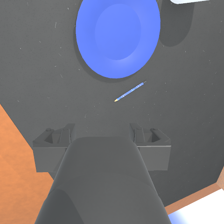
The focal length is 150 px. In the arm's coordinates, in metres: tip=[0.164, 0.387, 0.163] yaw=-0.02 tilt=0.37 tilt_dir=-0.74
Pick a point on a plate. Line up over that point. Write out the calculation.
Plate: at (117, 35)
Going straight down, the gripper lands at: (72, 67)
Gap right in the picture ≈ 0.115 m
Gap up in the picture ≈ 0.068 m
Picture right, in the arm's axes = (cos(yaw), sin(yaw)) = (cos(-0.02), sin(-0.02)) = (1.000, -0.020)
Picture up, in the arm's axes = (-sin(yaw), cos(yaw)) = (0.020, 1.000)
Move = gap right · picture right + gap up · picture up = 0.115 · (1.000, -0.020) + 0.068 · (0.020, 1.000) = (0.116, 0.066) m
Goal = tip + move = (0.164, 0.387) + (0.116, 0.066) = (0.280, 0.453) m
Length of the move = √(0.116² + 0.066²) = 0.133 m
Lined up before moving (within 0.02 m)? 0.133 ≥ 0.02, so no
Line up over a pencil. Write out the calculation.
Pencil: at (130, 90)
Going straight down, the gripper lands at: (72, 67)
Gap right in the picture ≈ 0.165 m
Gap up in the picture ≈ -0.082 m
Picture right, in the arm's axes = (cos(yaw), sin(yaw)) = (cos(-0.02), sin(-0.02)) = (1.000, -0.020)
Picture up, in the arm's axes = (-sin(yaw), cos(yaw)) = (0.020, 1.000)
Move = gap right · picture right + gap up · picture up = 0.165 · (1.000, -0.020) + (-0.082) · (0.020, 1.000) = (0.163, -0.085) m
Goal = tip + move = (0.164, 0.387) + (0.163, -0.085) = (0.327, 0.302) m
Length of the move = √(0.163² + (-0.085)²) = 0.184 m
Lined up before moving (within 0.02 m)? 0.184 ≥ 0.02, so no
